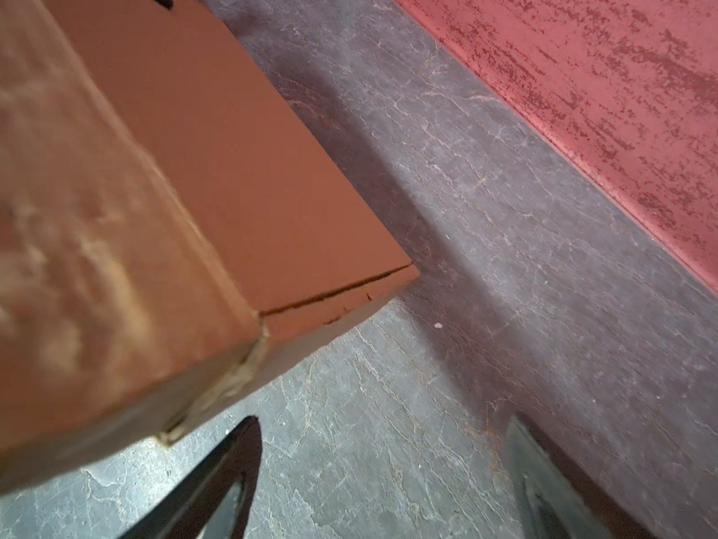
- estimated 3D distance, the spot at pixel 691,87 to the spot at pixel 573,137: 12.7 cm
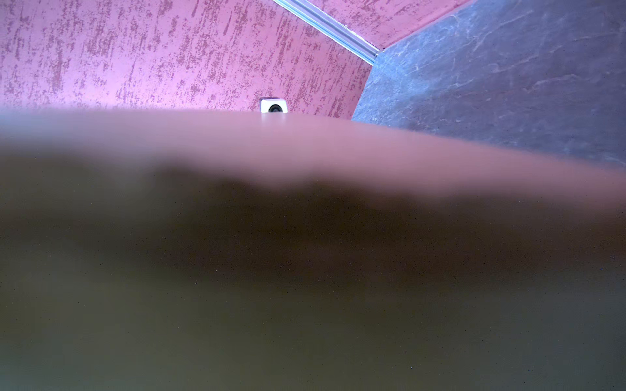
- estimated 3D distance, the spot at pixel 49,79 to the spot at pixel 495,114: 98.7 cm
